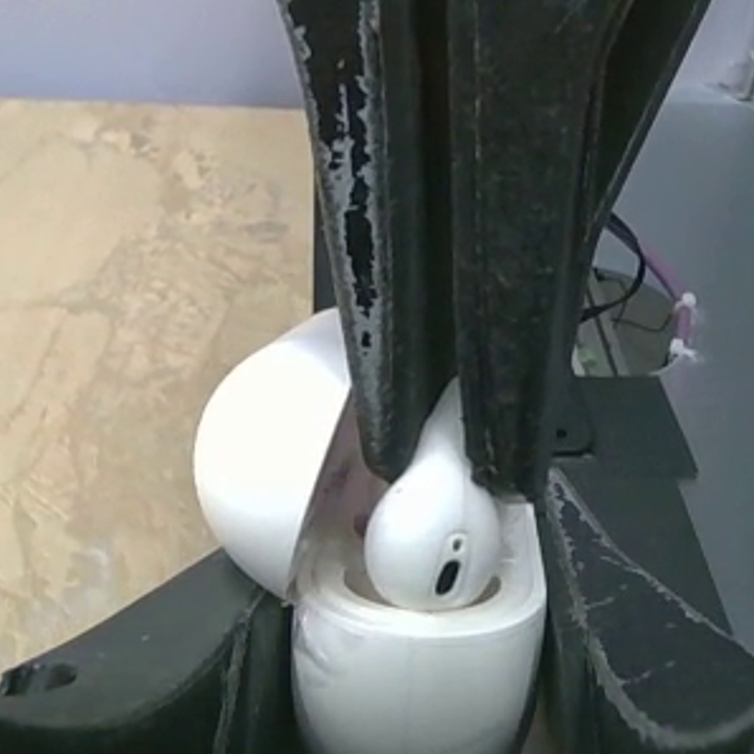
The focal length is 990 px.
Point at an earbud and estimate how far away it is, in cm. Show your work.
Position in the image: (433, 540)
Endpoints: (432, 416), (432, 611)
Size in the image = 611 − 416 = 195 px
Physical size ≈ 1.7 cm
Distance from the camera = focal length × physical size ÷ size in the image = 990 × 1.7 ÷ 195 = 8.6 cm
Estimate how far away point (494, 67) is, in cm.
7.1
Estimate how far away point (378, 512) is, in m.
0.090
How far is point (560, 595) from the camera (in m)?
0.094
